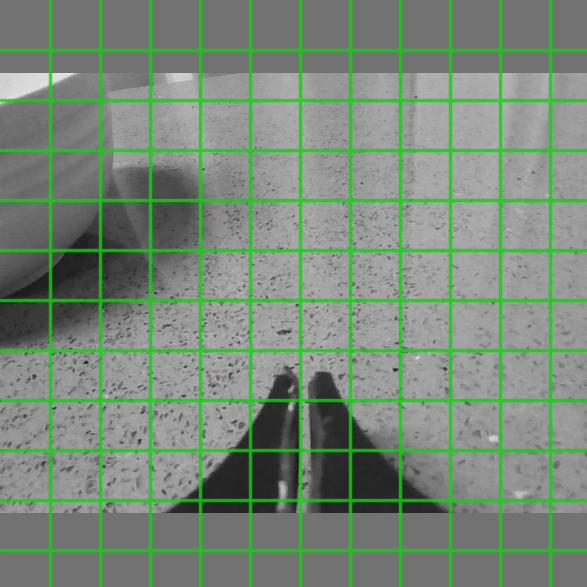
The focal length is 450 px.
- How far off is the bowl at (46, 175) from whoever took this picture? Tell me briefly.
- Roughly 7.5 inches from the viewpoint.
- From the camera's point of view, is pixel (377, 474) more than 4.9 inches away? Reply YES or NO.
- NO
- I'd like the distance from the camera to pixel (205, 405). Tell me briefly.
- Estimated at 6.6 inches.
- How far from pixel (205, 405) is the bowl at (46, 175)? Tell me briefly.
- Around 4.7 inches.
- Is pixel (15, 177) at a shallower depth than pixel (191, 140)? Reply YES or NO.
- YES
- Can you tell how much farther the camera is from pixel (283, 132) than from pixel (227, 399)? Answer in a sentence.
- Pixel (283, 132) sits 8.9 inches further back.
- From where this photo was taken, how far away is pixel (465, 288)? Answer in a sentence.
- I'd estimate 7.9 inches.
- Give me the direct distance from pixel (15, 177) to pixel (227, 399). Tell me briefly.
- Best guess: 4.8 inches.
